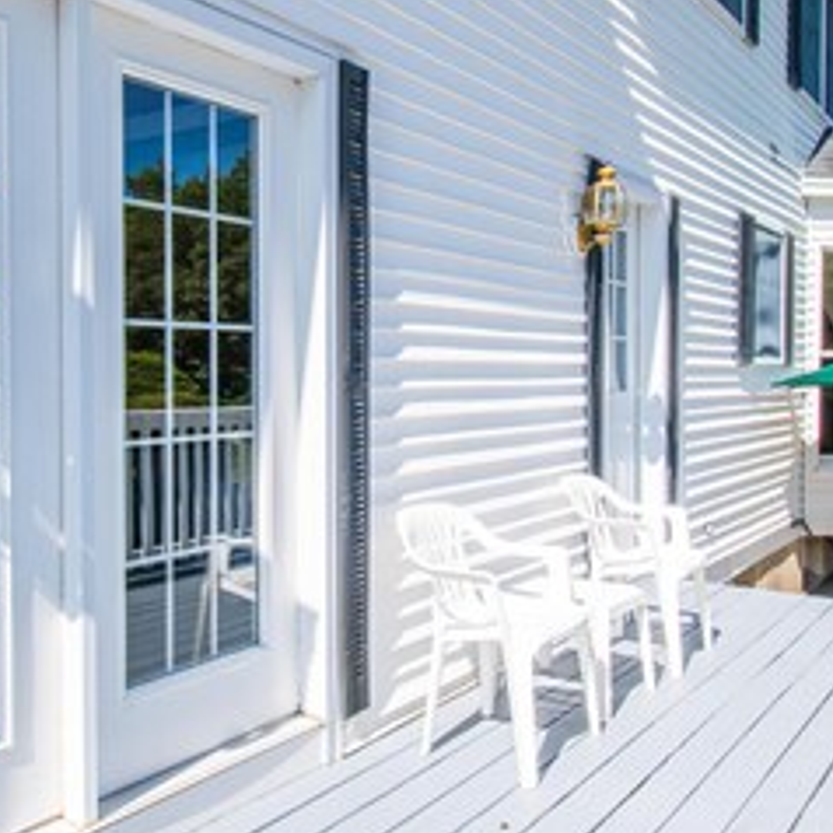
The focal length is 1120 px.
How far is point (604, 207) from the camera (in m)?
5.070
